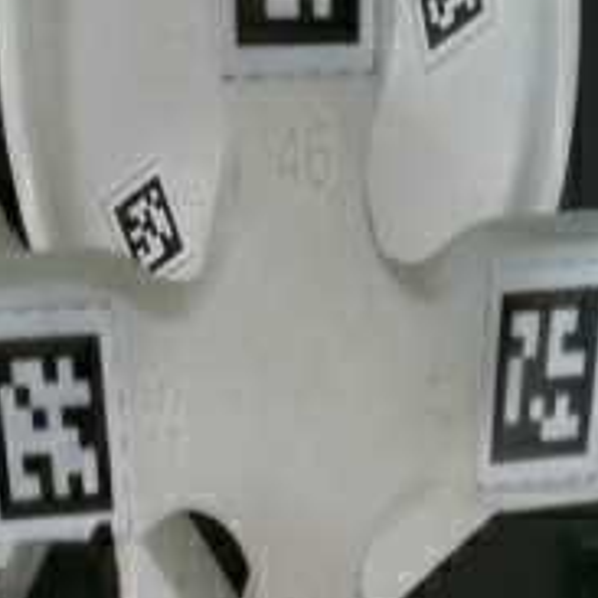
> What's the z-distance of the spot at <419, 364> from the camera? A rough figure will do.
I'd say 96mm.
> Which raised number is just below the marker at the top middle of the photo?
The number 46 is just below the marker at the top middle.
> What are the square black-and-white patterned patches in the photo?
They are printed fiducial marker tags.
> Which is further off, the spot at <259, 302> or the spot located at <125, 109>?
The spot located at <125, 109> lies farther out.
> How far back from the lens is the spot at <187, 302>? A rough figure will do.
That's 90mm.
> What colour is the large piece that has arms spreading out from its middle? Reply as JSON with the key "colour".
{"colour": "white"}
